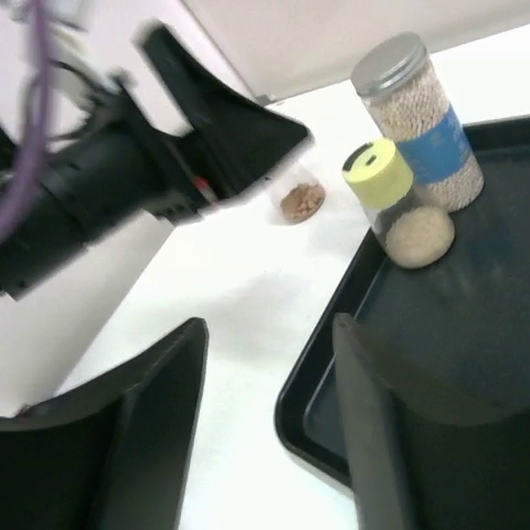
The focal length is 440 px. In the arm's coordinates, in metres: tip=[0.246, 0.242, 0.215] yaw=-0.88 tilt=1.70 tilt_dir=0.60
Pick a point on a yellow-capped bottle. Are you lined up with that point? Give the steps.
Yellow-capped bottle: at (413, 229)
Spot straight below the gripper: (471, 503)
Offset right in the picture ≈ 0.033 m (measured in the arm's xy plane; from this camera angle, the point appears left of the landing spot)
Offset up in the picture ≈ 0.189 m
Picture right, in the arm's axes = (cos(yaw), sin(yaw)) = (cos(-0.88), sin(-0.88)) = (0.637, -0.771)
Picture up, in the arm's axes = (-sin(yaw), cos(yaw)) = (0.771, 0.637)
Move = offset right × picture right + offset up × picture up = 0.033 × (0.637, -0.771) + 0.189 × (0.771, 0.637) = (0.167, 0.095) m
Goal = tip + move = (0.246, 0.242) + (0.167, 0.095) = (0.413, 0.337) m
Distance to move = √(0.167² + 0.095²) = 0.192 m
Lined up (within 0.02 m)? 0.192 ≥ 0.02, so no
